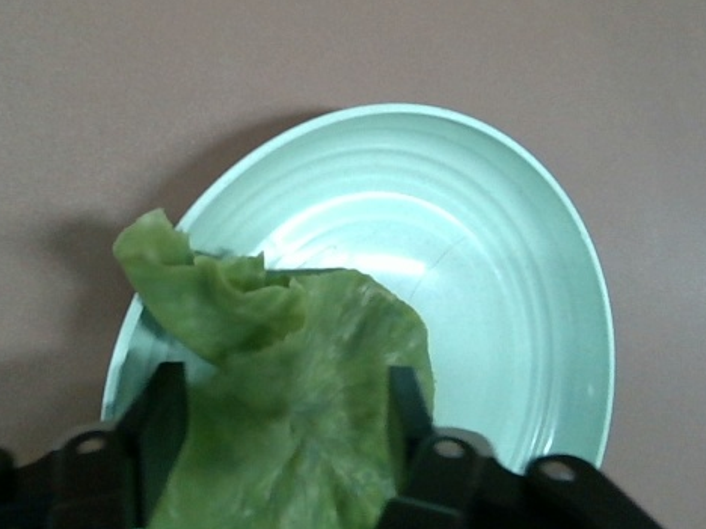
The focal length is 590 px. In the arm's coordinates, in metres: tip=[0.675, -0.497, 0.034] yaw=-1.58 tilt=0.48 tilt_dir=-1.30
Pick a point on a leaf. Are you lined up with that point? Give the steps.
Leaf: at (288, 380)
Going straight down, the gripper lands at: (282, 408)
Offset right in the picture ~ 0.002 m
Offset up in the picture ~ 0.008 m
Picture right, in the arm's axes = (cos(yaw), sin(yaw)) = (cos(-1.58), sin(-1.58)) = (-0.009, -1.000)
Picture up, in the arm's axes = (-sin(yaw), cos(yaw)) = (1.000, -0.009)
Move = offset right * picture right + offset up * picture up = 0.002 * (-0.009, -1.000) + 0.008 * (1.000, -0.009) = (0.008, -0.002) m
Target = tip + move = (0.675, -0.497) + (0.008, -0.002) = (0.683, -0.499) m
Length of the move = sqrt(0.008**2 + (-0.002)**2) = 0.008 m
Lined up (within 0.02 m)? 0.008 < 0.02, so yes
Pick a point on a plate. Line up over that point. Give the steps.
Plate: at (500, 259)
Going straight down, the gripper lands at: (282, 408)
Offset right in the picture ~ 0.100 m
Offset up in the picture ~ 0.036 m
Picture right, in the arm's axes = (cos(yaw), sin(yaw)) = (cos(-1.58), sin(-1.58)) = (-0.009, -1.000)
Picture up, in the arm's axes = (-sin(yaw), cos(yaw)) = (1.000, -0.009)
Move = offset right * picture right + offset up * picture up = 0.100 * (-0.009, -1.000) + 0.036 * (1.000, -0.009) = (0.035, -0.100) m
Target = tip + move = (0.675, -0.497) + (0.035, -0.100) = (0.710, -0.597) m
Length of the move = sqrt(0.035**2 + (-0.100)**2) = 0.106 m
Lined up to begin with (within 0.02 m)? 0.106 >= 0.02, so no
